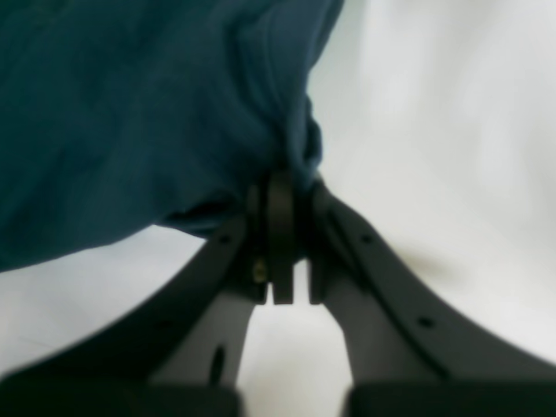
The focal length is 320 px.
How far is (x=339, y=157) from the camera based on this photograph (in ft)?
0.56

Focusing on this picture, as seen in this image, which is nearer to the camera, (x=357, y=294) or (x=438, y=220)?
(x=357, y=294)

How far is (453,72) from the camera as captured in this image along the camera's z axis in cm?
15.6

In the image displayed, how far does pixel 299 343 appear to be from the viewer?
0.555 ft

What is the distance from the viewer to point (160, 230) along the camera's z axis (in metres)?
0.20

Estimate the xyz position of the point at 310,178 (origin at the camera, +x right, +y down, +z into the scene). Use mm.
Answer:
(11, -10, 107)

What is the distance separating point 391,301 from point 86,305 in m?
0.21

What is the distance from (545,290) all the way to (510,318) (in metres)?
0.02

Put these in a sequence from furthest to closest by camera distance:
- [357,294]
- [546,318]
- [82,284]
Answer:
[82,284], [546,318], [357,294]

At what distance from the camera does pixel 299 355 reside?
0.17m

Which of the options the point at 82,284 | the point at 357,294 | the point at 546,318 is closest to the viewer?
the point at 357,294

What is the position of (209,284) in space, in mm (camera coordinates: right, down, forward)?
(-15, 16, 69)

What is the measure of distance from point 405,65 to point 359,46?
1.06 inches

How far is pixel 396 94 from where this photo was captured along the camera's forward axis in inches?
6.43

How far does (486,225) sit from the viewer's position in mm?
148

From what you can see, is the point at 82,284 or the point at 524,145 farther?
the point at 82,284

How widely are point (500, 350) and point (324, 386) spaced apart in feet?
0.45

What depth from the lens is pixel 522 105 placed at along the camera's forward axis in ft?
0.48

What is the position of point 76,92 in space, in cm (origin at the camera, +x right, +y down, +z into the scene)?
(-10.2, -5.9, 16.7)

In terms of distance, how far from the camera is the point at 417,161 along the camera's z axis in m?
0.16

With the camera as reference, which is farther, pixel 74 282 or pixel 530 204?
pixel 74 282

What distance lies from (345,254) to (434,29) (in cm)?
14.6

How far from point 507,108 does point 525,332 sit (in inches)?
4.24
